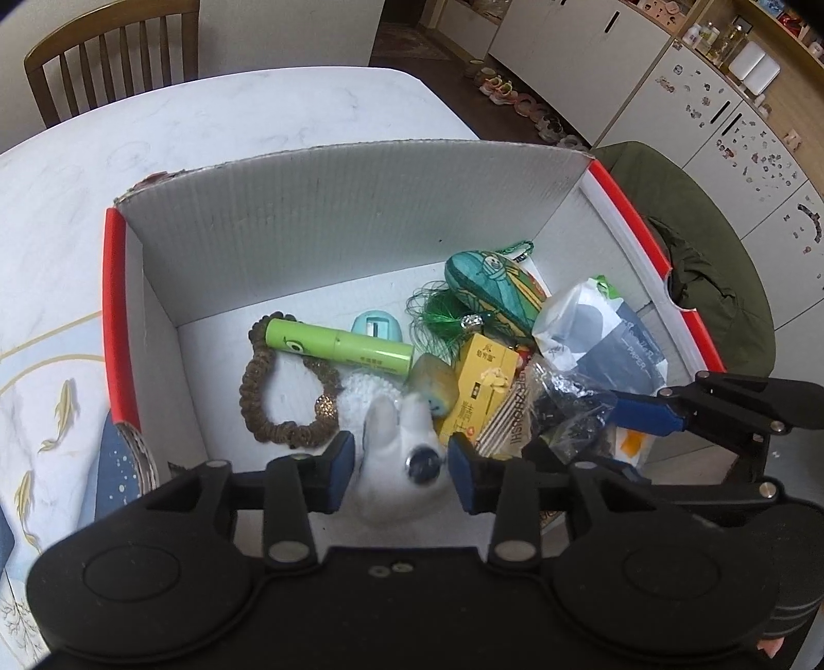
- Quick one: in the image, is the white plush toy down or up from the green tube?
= down
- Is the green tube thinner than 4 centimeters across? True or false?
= true
